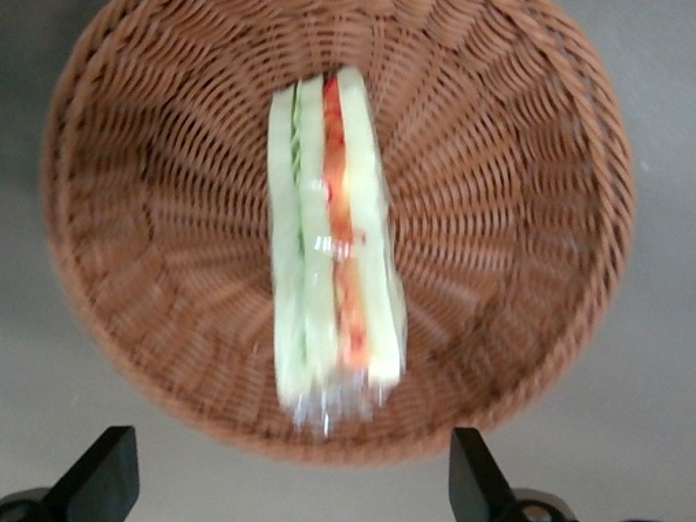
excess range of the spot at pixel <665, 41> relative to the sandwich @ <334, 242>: 48 mm.
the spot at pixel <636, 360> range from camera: 355 mm.
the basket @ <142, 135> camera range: 286 mm.
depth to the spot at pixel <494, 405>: 305 mm.
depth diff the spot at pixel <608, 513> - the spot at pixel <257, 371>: 71 mm.
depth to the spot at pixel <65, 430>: 401 mm.
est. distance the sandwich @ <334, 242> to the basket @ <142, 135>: 137 mm.
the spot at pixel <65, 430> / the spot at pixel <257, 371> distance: 177 mm.
